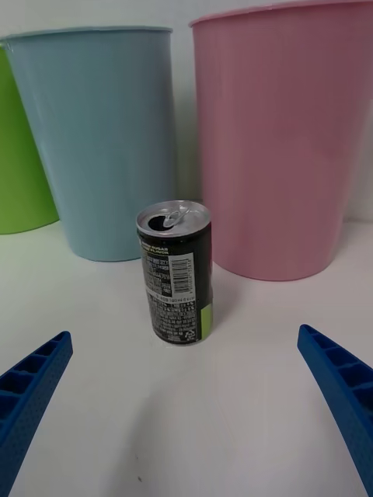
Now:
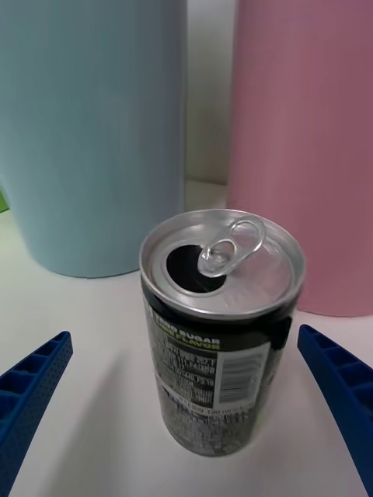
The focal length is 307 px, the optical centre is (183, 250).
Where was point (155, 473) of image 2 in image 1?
[146, 352]
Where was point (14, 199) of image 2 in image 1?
[64, 208]
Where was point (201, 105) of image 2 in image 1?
[191, 146]
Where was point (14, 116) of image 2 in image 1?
[70, 158]
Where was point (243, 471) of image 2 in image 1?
[196, 351]
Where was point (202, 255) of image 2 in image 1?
[165, 219]
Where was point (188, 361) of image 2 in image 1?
[157, 264]
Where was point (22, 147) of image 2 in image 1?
[73, 176]
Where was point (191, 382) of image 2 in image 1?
[160, 279]
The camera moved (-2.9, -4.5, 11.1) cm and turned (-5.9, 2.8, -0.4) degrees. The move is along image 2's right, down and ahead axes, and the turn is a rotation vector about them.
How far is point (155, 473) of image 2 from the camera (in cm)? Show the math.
Match in image 1: (146, 352)
Lens distortion: too large to triangulate
Depth by eye ~ 13.6 cm
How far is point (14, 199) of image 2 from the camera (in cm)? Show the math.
Match in image 1: (64, 208)
Lens distortion: small
With the camera's turn undone = (64, 208) rotated by (5.9, -2.8, 0.4) degrees = (44, 173)
Disparity in x = 44 - 14 = 30 px
Pixels from centre = 44 - 183 = -139 px
Depth = (focal length * move right - pixels from centre * move ahead) / disparity = (307 * (-2.9) - (-139) * 11.1) / 30 = (-890.3 - (-1542.9)) / 30 = 652.6 / 30 = 21.8 cm
